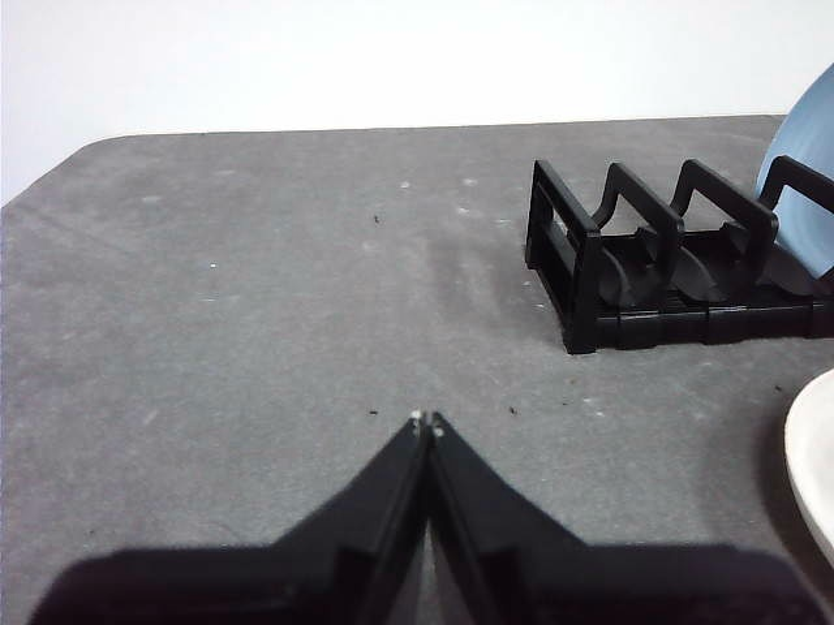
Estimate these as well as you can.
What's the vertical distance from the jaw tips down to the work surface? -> 0.117 meters.
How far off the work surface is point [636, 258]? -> 0.016 meters.
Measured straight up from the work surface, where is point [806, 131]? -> 0.082 meters.
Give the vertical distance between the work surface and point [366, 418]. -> 0.000 meters.
